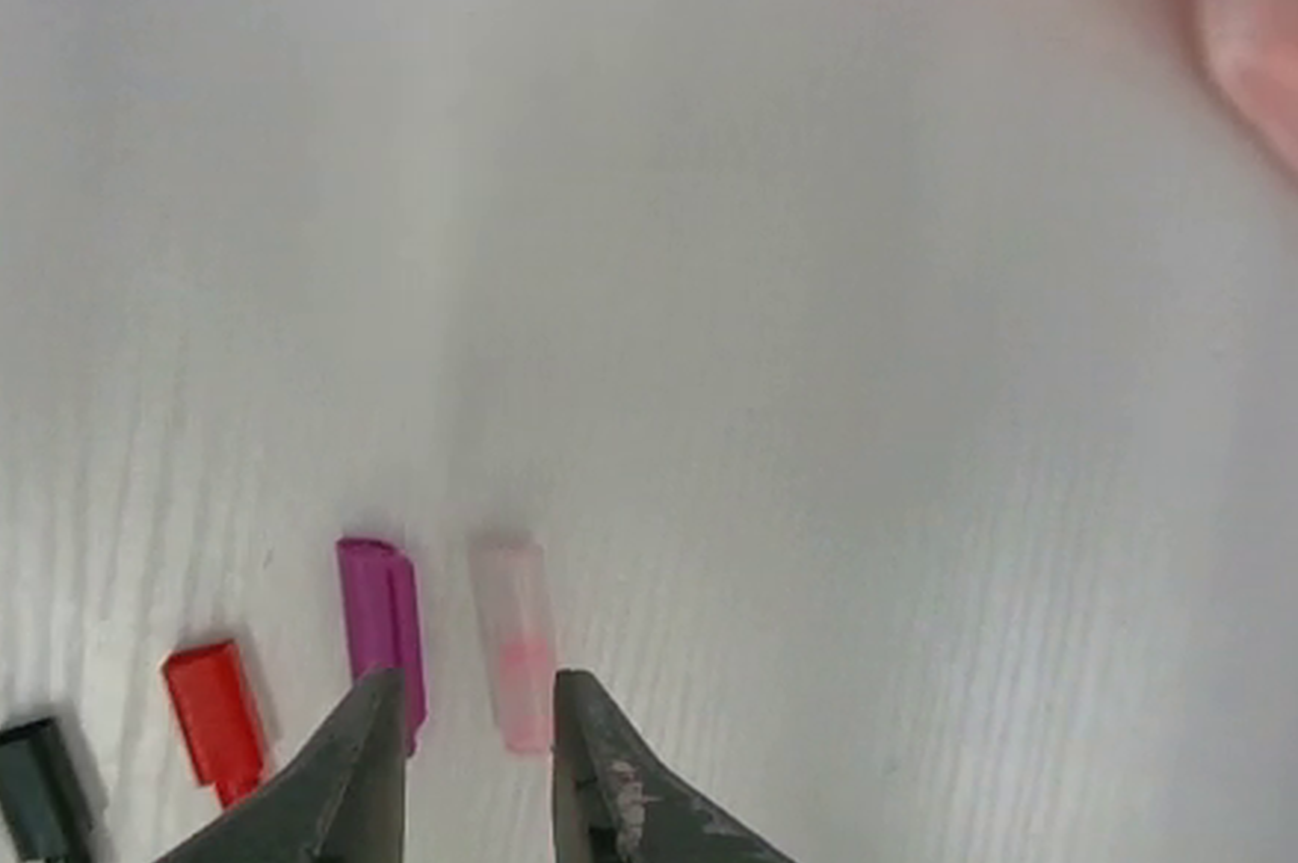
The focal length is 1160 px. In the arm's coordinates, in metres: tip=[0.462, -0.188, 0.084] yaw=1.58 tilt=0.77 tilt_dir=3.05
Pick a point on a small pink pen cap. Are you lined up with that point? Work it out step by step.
Small pink pen cap: pixel (507, 565)
Where the gripper would land if lowered vertically: (443, 607)
Error right in the picture ≈ 0.013 m
Error up in the picture ≈ 0.008 m
Picture right, in the arm's axes = (cos(yaw), sin(yaw)) = (cos(1.58), sin(1.58)) = (-0.009, 1.000)
Picture up, in the arm's axes = (-sin(yaw), cos(yaw)) = (-1.000, -0.009)
Move = error right × picture right + error up × picture up = 0.013 × (-0.009, 1.000) + 0.008 × (-1.000, -0.009) = (-0.008, 0.013) m
Goal = tip + move = (0.462, -0.188) + (-0.008, 0.013) = (0.454, -0.175) m
Length of the move = √((-0.008)² + 0.013²) = 0.015 m
Lined up (within 0.02 m)? 0.015 < 0.02, so yes
